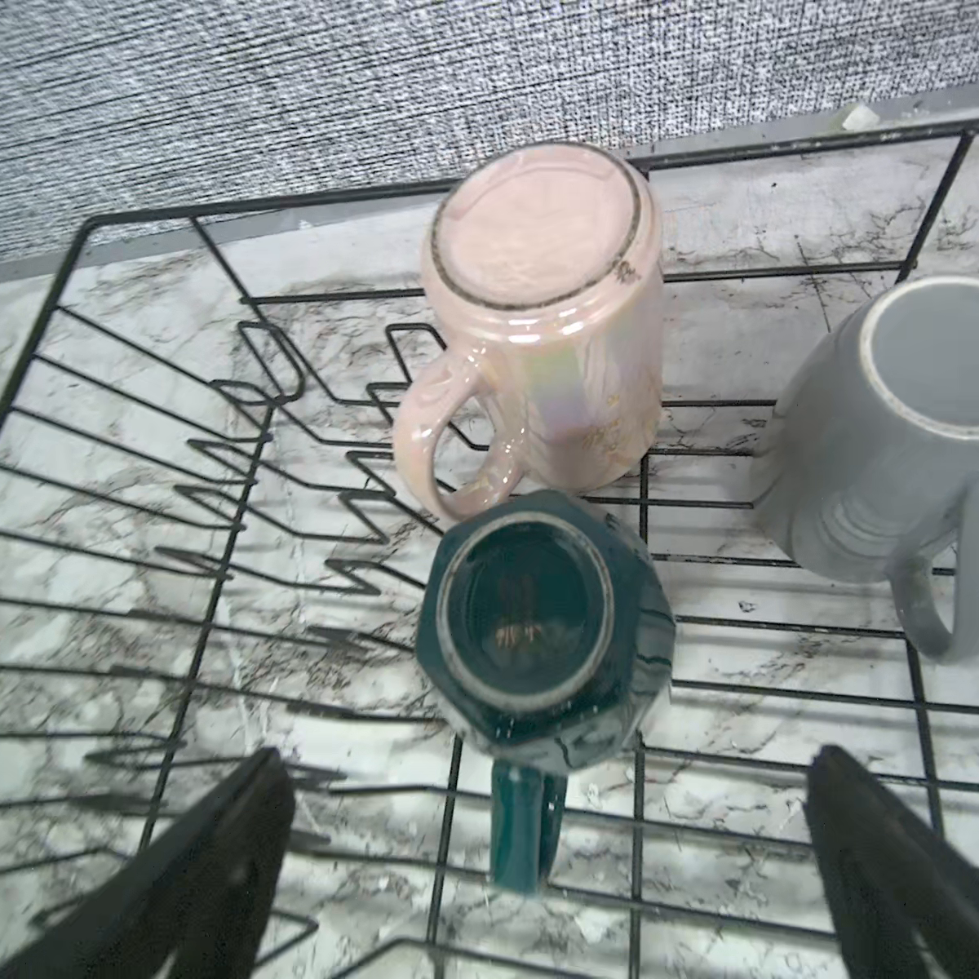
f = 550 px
Leave the rightmost of the two items and take the other. Which one gets taken, the grey mug seen at column 912, row 423 or the pale pink mug seen at column 545, row 322? Answer in JSON.
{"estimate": "the pale pink mug"}
Compared with the grey mug seen at column 912, row 423, which side edge of the frame is the pale pink mug seen at column 545, row 322 farther from, right or left? Answer in JSON.
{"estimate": "right"}
